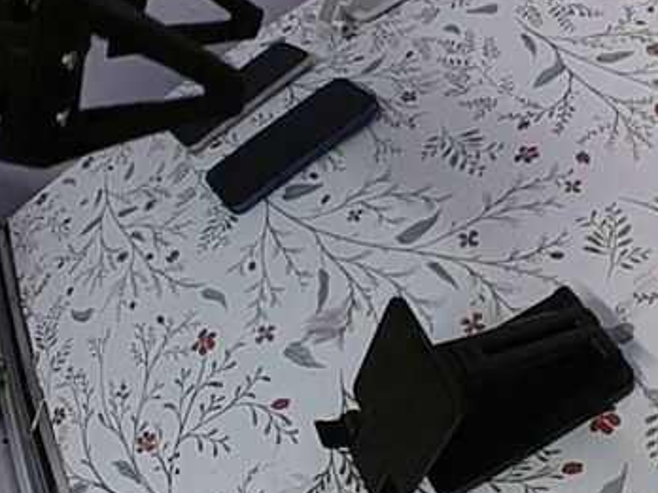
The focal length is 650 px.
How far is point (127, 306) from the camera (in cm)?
46.5
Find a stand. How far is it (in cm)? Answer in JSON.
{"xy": [458, 410], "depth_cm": 24.7}
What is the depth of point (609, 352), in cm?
29.2
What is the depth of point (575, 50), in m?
0.477
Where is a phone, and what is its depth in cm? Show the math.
Pixel: (341, 108)
Endpoints: (220, 196), (364, 91)
Span in the image = sqrt((364 - 220)**2 + (196 - 91)**2) = 178 px
True span ~ 14.4 cm
Distance from the camera = focal length * true span / span in the image = 650 * 14.4 / 178 = 52.6 cm
